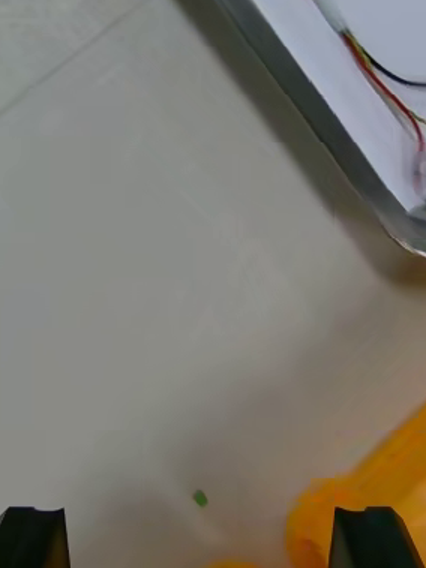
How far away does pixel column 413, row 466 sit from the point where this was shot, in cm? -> 25.4 cm.
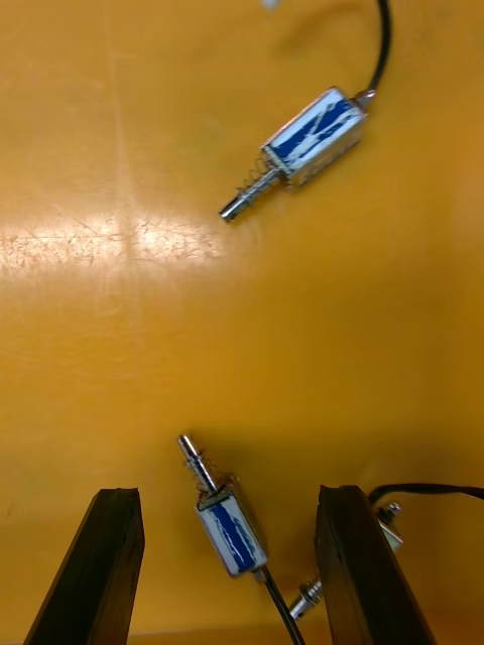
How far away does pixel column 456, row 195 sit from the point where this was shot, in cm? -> 14.0 cm.
